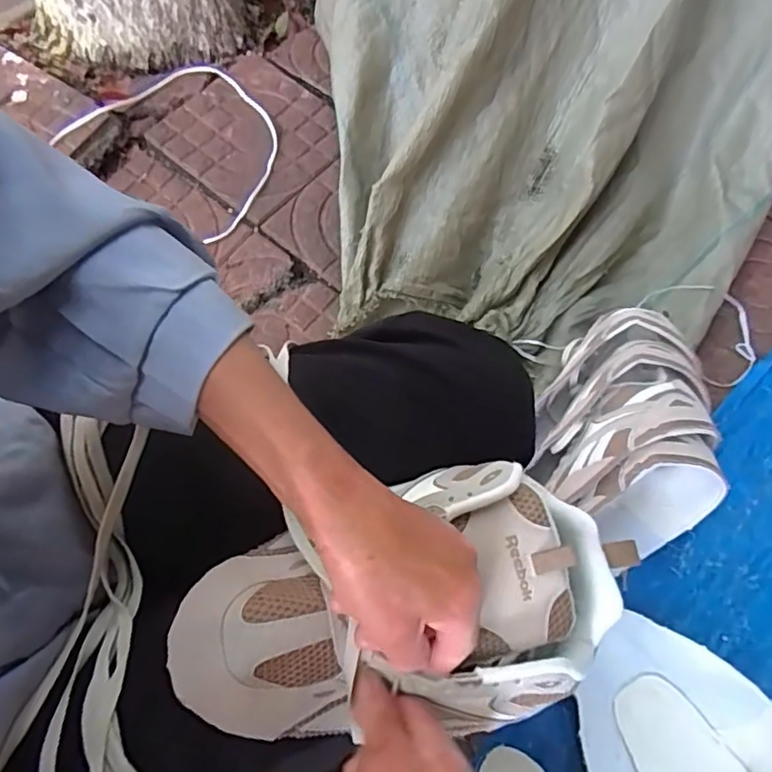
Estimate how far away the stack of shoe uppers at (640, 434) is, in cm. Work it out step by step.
Edge pixels: (564, 347), (711, 511)
Actual span ≈ 24.7 cm
Span in the image = √((711 - 564)² + (511 - 347)²) = 220 px
Focal length ≈ 600 px
Depth = focal length × actual span / span in the image = 600 × 24.7 / 220 = 67.4 cm
